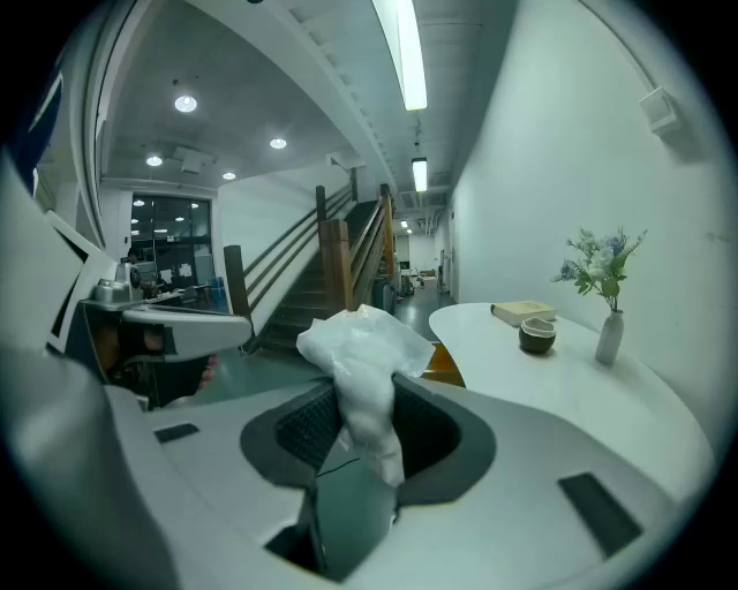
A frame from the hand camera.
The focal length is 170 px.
Q: What is the distance between the camera and the spot at pixel <422, 305>?
A: About 3.30 m.
Q: what depth is the crumpled white paper seen at <362, 370> at
A: About 0.10 m.
Q: What is the direct line distance between the crumpled white paper seen at <362, 370> and the spot at pixel <406, 293>?
A: About 4.11 m.
Q: Which of these is closer to the viewer: the spot at pixel <406, 293> or the spot at pixel <394, 168>?
A: The spot at pixel <394, 168>.
Q: How far does the camera sit from the spot at pixel <263, 361>?
A: About 1.71 m.
Q: Please report the distance between the lens and the spot at pixel <264, 311>.
A: About 2.13 m.
Q: i need the depth for the spot at pixel <247, 355>
A: About 1.80 m.
Q: Are the camera and the spot at pixel <339, 193> separated by more than 2 m? (yes/no)
A: Yes.
